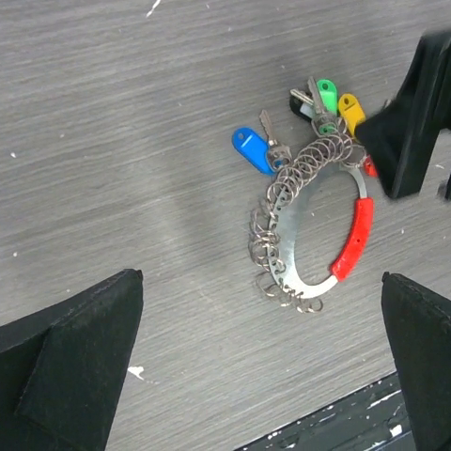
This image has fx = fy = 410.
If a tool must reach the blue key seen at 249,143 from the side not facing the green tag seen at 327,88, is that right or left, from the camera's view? Left.
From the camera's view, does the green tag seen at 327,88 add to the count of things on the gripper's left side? No.
